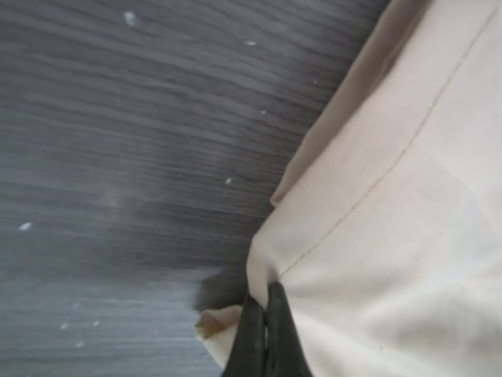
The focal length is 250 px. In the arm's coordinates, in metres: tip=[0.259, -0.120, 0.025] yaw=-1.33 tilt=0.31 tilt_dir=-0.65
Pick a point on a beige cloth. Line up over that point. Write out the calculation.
Beige cloth: pixel (433, 240)
Spot straight below the gripper: (250, 272)
Error right in the image ≈ 0.066 m
Error up in the image ≈ 0.021 m
Image right, in the arm's axes = (cos(yaw), sin(yaw)) = (cos(-1.33), sin(-1.33)) = (0.238, -0.971)
Image up, in the arm's axes = (-sin(yaw), cos(yaw)) = (0.971, 0.238)
Move = error right × image right + error up × image up = 0.066 × (0.238, -0.971) + 0.021 × (0.971, 0.238) = (0.036, -0.059) m
Target = tip + move = (0.259, -0.120) + (0.036, -0.059) = (0.295, -0.179) m
Length of the move = √(0.036² + (-0.059)²) = 0.069 m
Already lined up (within 0.02 m)? 0.069 ≥ 0.02, so no
